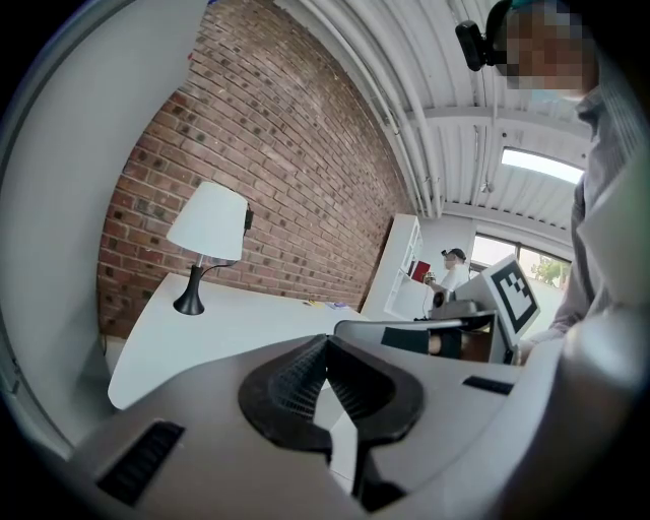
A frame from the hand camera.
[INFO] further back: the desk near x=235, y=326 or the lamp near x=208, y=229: the desk
